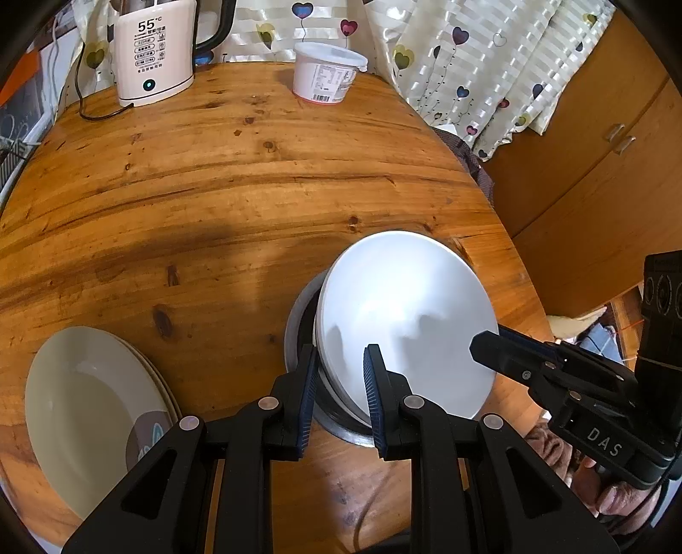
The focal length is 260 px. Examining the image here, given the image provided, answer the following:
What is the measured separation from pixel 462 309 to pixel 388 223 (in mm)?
139

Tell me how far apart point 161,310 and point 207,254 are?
6.1 cm

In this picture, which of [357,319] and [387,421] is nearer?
[387,421]

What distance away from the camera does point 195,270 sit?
188 mm

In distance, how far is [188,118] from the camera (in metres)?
0.26

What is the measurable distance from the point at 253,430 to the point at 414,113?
0.57 m

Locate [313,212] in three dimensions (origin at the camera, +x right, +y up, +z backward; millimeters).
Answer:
(-25, 71, -245)

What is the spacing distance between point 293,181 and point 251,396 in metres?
0.21

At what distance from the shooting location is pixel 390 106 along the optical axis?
418 mm

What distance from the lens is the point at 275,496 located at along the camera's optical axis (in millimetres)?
137

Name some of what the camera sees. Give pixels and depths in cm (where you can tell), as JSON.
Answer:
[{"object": "kettle", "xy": [149, 51]}, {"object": "metal bowl", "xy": [299, 324], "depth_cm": 15.7}, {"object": "round wooden table", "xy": [213, 192], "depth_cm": 22.2}, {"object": "white tub", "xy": [328, 73], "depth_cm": 28.8}]

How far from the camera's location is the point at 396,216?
0.902ft

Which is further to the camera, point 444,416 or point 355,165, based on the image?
point 355,165

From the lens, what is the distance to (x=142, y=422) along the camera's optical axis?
0.355ft

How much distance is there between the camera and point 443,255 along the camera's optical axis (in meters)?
0.15

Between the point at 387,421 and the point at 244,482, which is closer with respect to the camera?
the point at 244,482

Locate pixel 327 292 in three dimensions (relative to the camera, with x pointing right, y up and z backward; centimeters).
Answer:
(-0.5, -0.3, -12.2)

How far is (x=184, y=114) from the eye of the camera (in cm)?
26.0
